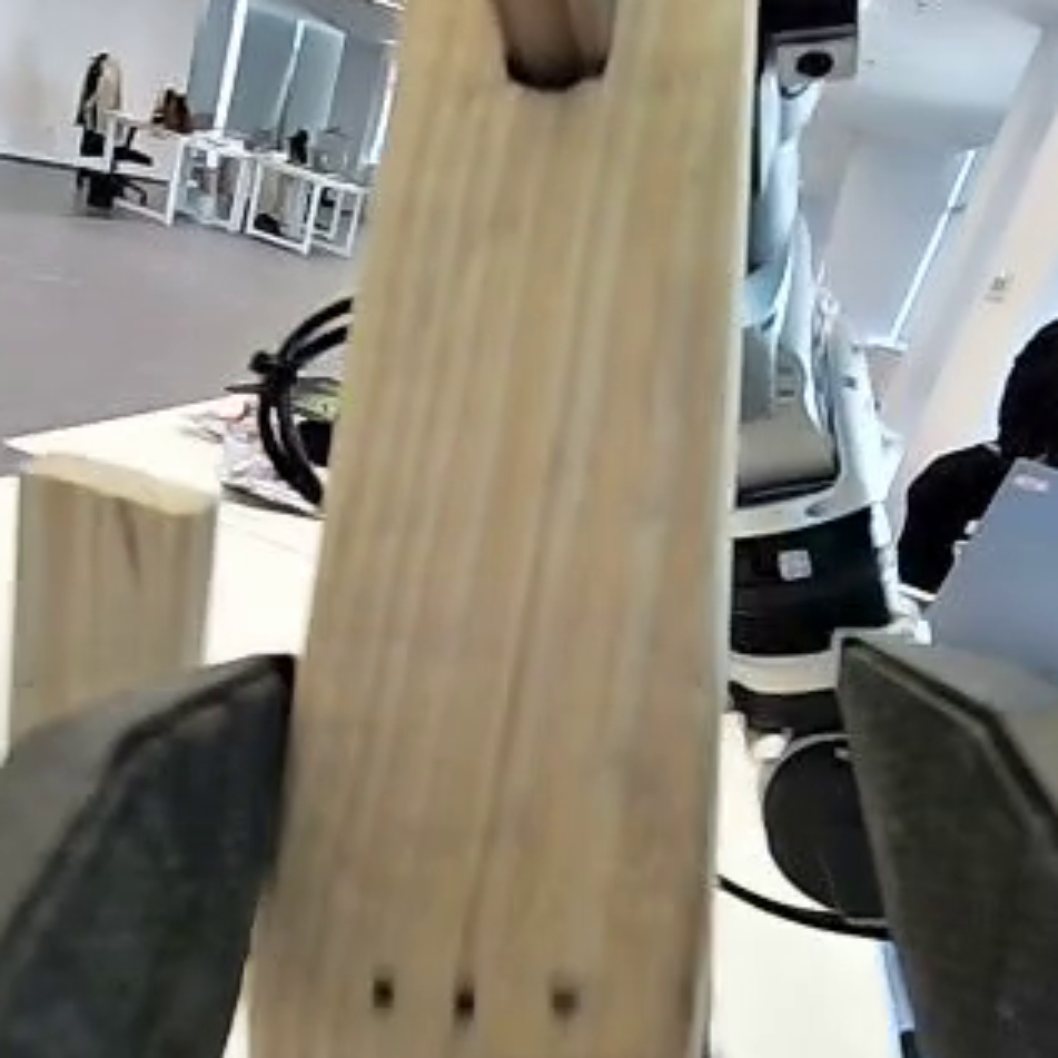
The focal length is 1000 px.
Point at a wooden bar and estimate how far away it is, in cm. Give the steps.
Location: (478, 949)
Edges: (321, 569), (724, 596)
Size in the image = sqrt((724 - 321)**2 + (596 - 569)**2) = 404 px
True size ~ 3.7 cm
Distance from the camera = focal length * true size / size in the image = 1000 * 3.7 / 404 = 9.2 cm
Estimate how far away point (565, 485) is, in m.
0.092
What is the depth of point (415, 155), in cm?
10.1
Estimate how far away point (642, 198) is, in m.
0.096
